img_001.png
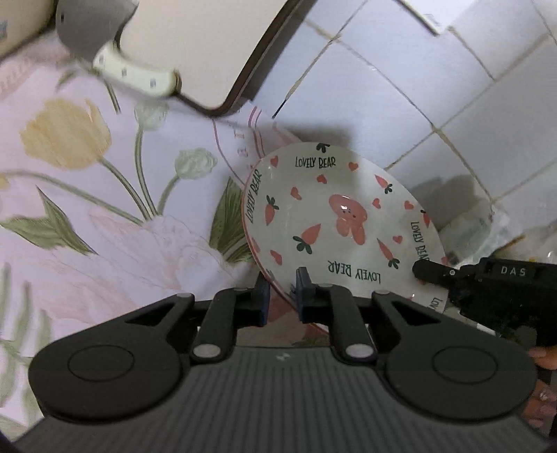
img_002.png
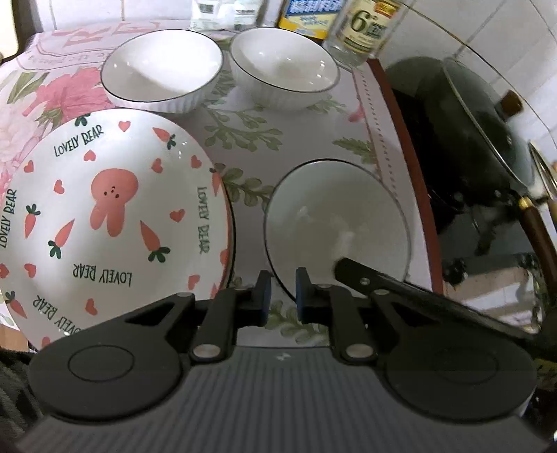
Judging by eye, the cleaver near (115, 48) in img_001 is 19.4 cm from the camera.
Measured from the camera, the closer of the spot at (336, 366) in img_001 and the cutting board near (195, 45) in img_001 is the spot at (336, 366) in img_001.
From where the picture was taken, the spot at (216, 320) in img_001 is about 7.5 cm away.
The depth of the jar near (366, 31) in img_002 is 28.9 cm.
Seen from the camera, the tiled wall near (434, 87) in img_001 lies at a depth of 21.0 cm.
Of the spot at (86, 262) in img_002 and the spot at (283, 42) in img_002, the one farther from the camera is the spot at (283, 42) in img_002.
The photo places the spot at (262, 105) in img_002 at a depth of 24.6 cm.
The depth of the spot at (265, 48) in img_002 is 25.5 cm.
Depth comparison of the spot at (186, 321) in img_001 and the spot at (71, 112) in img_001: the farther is the spot at (71, 112) in img_001.
